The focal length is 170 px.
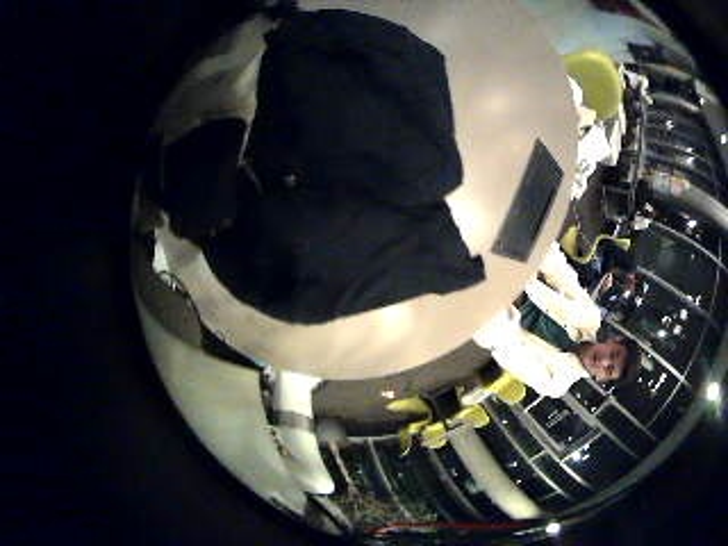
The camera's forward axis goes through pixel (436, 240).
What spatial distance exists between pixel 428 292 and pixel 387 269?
0.081m

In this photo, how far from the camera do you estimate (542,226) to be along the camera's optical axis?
1.150 ft

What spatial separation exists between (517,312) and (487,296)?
40.1cm

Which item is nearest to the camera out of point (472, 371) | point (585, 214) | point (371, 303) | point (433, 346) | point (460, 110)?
point (460, 110)

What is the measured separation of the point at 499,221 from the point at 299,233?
289 mm

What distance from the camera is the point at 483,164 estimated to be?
23.0cm

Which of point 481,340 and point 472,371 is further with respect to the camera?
point 472,371

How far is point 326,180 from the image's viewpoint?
14.8 cm

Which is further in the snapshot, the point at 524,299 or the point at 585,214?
the point at 585,214

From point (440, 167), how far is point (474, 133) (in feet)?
0.249

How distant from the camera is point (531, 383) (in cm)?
48.8

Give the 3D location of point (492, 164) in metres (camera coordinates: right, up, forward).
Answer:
(0.084, 0.113, 0.237)

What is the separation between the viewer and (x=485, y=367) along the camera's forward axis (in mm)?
2371

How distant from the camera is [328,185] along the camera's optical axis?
151 mm

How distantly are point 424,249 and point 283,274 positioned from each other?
0.594 ft

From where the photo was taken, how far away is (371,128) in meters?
0.145

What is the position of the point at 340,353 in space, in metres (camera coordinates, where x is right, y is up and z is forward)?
(-0.171, -0.201, 0.242)

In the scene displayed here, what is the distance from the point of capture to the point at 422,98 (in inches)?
6.00

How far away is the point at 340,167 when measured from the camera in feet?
0.488

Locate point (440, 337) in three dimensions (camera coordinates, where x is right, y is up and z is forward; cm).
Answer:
(0.8, -20.9, 33.6)

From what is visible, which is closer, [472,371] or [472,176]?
[472,176]

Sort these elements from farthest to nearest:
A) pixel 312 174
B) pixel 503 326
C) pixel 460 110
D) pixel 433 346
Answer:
pixel 503 326 > pixel 433 346 > pixel 460 110 > pixel 312 174

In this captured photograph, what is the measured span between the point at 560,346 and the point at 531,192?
2.205 feet
